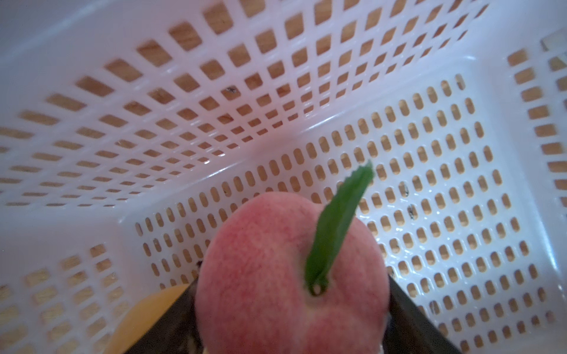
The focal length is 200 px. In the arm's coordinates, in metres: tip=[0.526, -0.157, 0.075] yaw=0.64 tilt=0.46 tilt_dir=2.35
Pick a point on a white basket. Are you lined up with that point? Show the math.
White basket: pixel (319, 103)
Spot straight below the gripper: (286, 283)
Error right in the picture ≈ 0.019 m
Error up in the picture ≈ 0.087 m
Picture right, in the arm's axes = (cos(yaw), sin(yaw)) = (cos(0.64), sin(0.64)) = (0.802, 0.597)
Picture up, in the arm's axes = (-sin(yaw), cos(yaw)) = (-0.597, 0.802)
Move = error right · picture right + error up · picture up = 0.019 · (0.802, 0.597) + 0.087 · (-0.597, 0.802) = (-0.037, 0.081) m
New position = tip + move = (0.526, -0.157) + (-0.037, 0.081) = (0.489, -0.076) m
Length of the move = √((-0.037)² + 0.081²) = 0.089 m
Lined up (within 0.02 m)? 0.089 ≥ 0.02, so no
